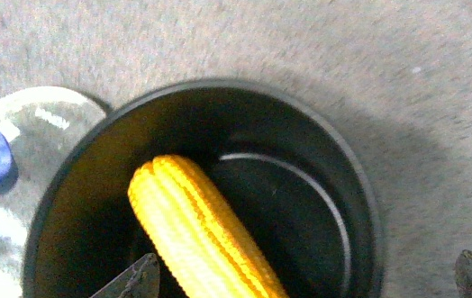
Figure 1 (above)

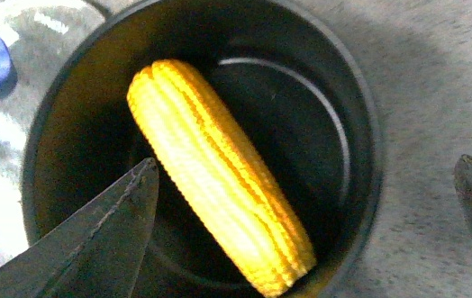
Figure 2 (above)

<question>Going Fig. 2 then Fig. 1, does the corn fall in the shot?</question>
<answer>yes</answer>
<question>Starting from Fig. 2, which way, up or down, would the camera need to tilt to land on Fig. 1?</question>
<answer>up</answer>
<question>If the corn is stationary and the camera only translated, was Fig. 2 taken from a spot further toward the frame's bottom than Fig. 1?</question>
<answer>yes</answer>
